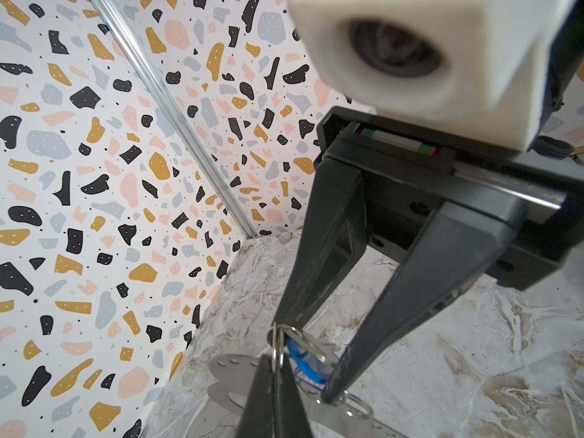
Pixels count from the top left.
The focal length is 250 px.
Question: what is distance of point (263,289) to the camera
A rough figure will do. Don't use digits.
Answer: Five hundred ninety-six millimetres

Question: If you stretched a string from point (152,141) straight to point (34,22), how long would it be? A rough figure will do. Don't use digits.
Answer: Two hundred sixty-six millimetres

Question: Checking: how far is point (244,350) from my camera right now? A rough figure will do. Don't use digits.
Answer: Four hundred eighty-five millimetres

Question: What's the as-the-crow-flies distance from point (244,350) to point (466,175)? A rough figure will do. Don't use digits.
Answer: Five hundred one millimetres

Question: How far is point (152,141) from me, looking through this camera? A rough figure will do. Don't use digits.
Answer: Six hundred two millimetres

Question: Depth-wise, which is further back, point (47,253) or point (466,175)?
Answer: Point (47,253)

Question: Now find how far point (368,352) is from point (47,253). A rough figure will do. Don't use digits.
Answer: Five hundred forty-one millimetres

